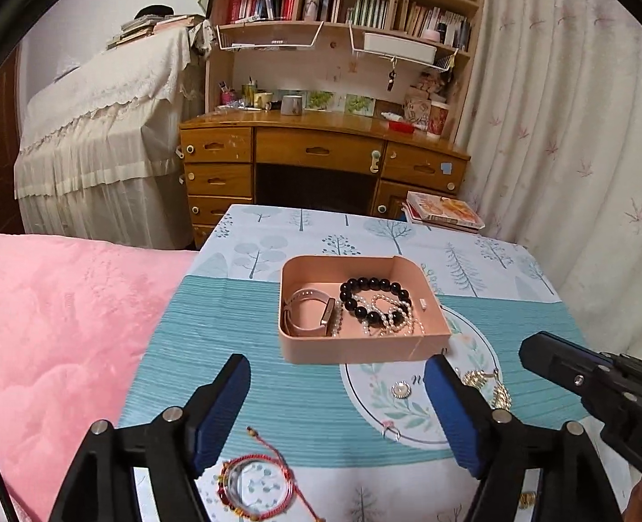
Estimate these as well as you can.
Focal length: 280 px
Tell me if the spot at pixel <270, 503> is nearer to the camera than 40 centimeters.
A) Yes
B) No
A

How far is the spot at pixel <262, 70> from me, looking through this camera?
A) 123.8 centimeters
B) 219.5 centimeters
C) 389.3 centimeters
A

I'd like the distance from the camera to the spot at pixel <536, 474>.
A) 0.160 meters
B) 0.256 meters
A

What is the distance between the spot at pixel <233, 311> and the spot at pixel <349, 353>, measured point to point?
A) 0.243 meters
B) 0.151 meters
B

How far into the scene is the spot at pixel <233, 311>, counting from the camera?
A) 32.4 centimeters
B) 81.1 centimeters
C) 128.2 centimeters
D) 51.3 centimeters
A

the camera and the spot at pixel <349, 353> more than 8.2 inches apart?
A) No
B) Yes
B

